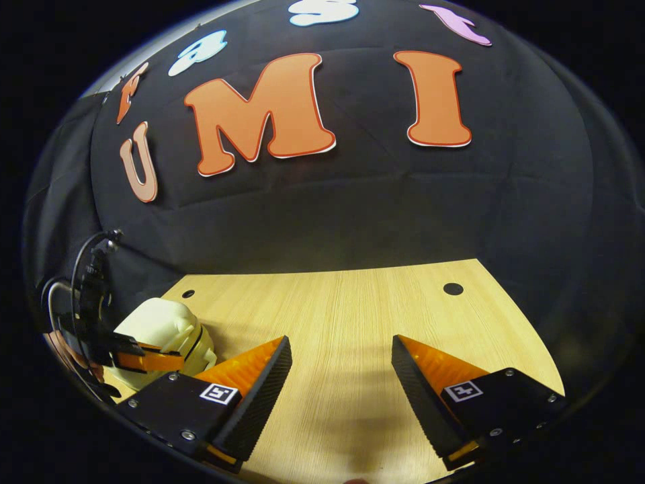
between pixel [289, 187] and pixel [363, 373] which is further from camera
Answer:
pixel [289, 187]
between pixel [467, 389] and pixel [264, 317] which is further from camera
Answer:
pixel [264, 317]
between pixel [391, 139] and pixel [343, 243] which is further from camera
Answer:
pixel [343, 243]
Let me know the depth of pixel [418, 119]. Report lengths in meters. Digits only.
Answer:
0.328
